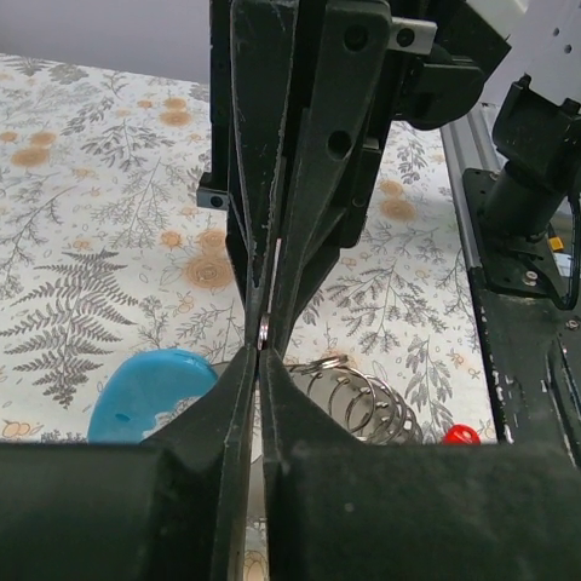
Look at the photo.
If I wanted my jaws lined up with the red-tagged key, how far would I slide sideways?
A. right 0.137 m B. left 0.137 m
A
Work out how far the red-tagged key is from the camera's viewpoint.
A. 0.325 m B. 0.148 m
A
